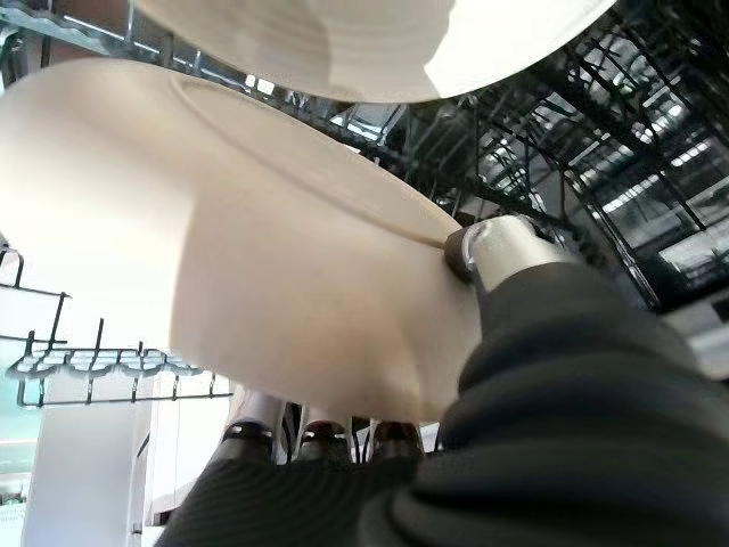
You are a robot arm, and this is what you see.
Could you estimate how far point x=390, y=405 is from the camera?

9.0cm

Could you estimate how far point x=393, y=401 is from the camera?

9.0cm

